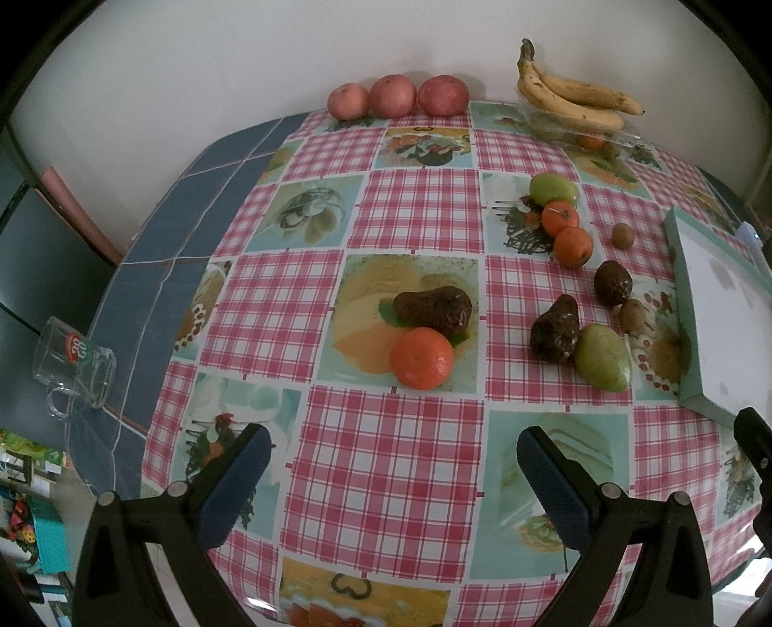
Measuring each object's horizontal distance from the right edge of the image, which is farther, the green mango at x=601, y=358 or the orange at x=422, y=356?
Answer:
the orange
Wiping the photo from its left edge toward its right edge, which gets reached sooner, the green mango or the orange at x=422, y=356?
Answer:
the orange
